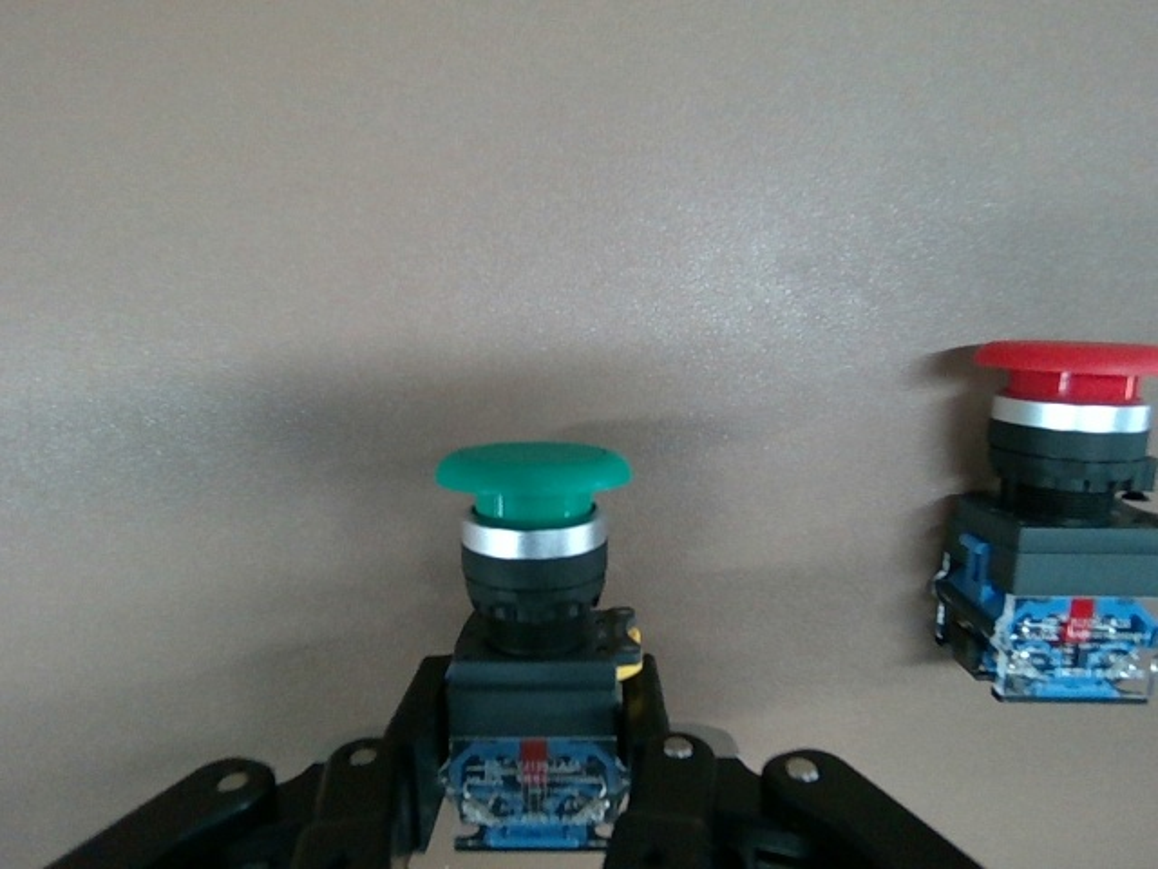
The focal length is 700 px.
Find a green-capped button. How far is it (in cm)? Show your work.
Position in the image: (536, 484)
Edge pixels: (444, 486), (619, 486)
Apparent span = 619 - 444 = 175 px
Real span ≈ 3.4 cm
Distance = focal length * real span / apparent span = 700 * 3.4 / 175 = 13.6 cm
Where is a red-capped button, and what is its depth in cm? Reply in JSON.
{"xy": [1072, 372], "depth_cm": 13.8}
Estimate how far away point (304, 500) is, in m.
0.17
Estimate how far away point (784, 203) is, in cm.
16.2
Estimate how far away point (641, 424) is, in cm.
16.8
